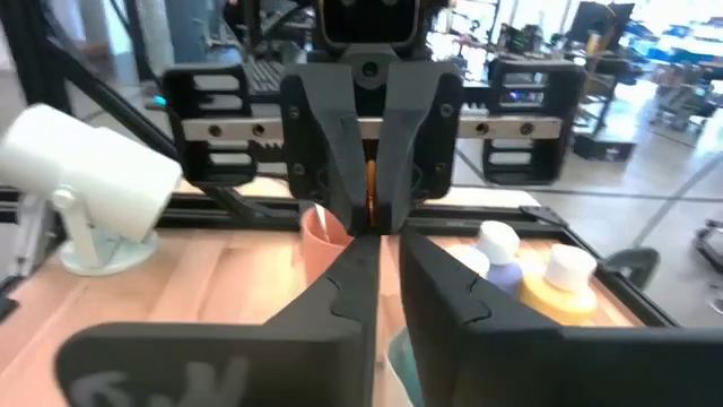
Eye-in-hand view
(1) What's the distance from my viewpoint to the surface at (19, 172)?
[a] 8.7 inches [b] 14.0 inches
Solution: b
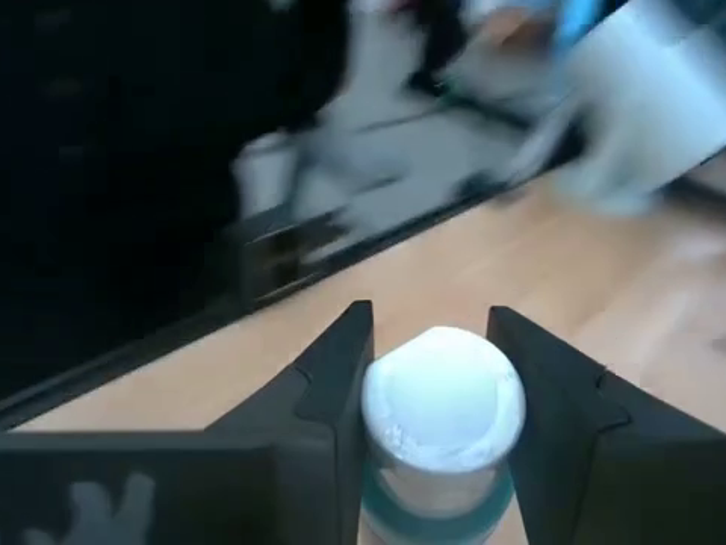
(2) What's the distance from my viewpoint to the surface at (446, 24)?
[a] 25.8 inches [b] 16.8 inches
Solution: a
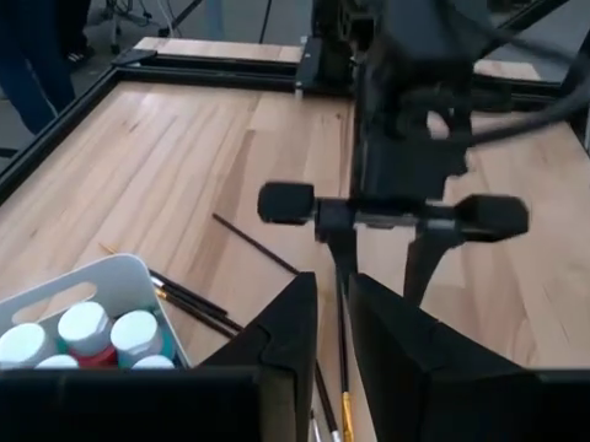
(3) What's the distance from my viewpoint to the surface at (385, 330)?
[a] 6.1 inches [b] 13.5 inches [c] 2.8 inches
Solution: c
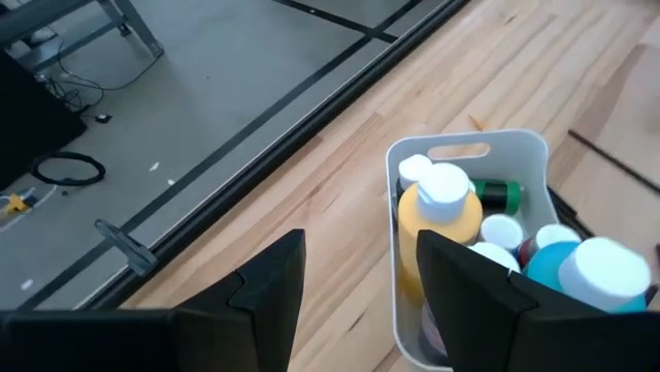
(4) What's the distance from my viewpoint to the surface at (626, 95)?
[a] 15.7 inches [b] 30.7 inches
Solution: a
